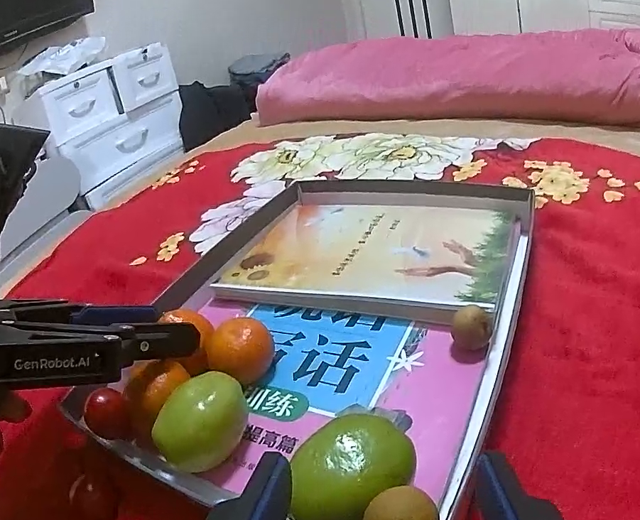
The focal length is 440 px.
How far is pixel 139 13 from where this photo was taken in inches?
68.18

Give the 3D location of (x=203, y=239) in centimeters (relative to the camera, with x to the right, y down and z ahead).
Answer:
(-11.4, -2.3, 41.8)

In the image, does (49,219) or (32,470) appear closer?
(32,470)

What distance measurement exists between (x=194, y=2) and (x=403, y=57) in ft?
5.90

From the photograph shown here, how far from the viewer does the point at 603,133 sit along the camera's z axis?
0.53 m

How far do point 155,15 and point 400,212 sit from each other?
2093 mm

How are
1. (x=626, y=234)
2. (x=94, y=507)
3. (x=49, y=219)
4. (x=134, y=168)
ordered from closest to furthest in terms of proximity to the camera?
(x=94, y=507), (x=626, y=234), (x=49, y=219), (x=134, y=168)

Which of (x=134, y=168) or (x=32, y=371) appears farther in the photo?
(x=134, y=168)

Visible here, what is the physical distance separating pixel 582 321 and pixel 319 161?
381mm

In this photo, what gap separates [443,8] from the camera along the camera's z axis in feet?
9.19

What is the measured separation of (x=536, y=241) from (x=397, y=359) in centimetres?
15.3

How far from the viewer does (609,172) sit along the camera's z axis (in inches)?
13.91

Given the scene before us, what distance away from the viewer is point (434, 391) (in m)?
0.20

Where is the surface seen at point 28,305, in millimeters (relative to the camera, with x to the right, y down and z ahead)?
(-173, 16, 215)

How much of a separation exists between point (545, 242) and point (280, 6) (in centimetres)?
288.2

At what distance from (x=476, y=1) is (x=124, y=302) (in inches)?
103.10

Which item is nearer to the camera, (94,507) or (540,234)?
(94,507)

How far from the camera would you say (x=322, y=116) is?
2.655ft

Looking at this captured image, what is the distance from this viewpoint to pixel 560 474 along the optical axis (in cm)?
14.3

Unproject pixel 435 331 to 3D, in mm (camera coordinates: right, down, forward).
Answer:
(66, 40, 242)

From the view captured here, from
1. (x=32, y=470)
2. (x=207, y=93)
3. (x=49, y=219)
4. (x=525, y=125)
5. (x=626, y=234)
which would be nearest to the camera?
(x=32, y=470)

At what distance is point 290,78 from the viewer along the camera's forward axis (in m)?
0.87

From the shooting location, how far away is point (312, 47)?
2918 mm
